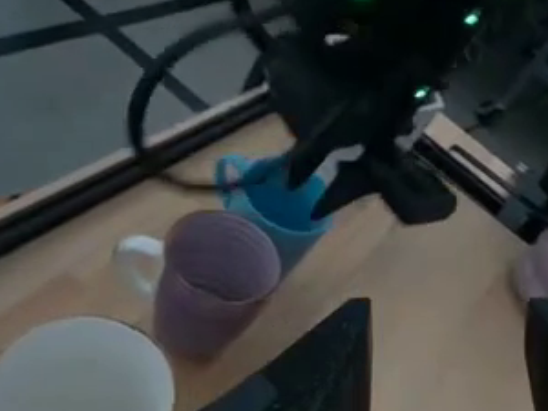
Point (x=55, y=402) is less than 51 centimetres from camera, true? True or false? true
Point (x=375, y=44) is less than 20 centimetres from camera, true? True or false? false
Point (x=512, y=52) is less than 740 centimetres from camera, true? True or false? true
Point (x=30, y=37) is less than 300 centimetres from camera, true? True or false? true
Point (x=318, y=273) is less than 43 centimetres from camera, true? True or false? false
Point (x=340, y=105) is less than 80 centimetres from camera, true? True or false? true
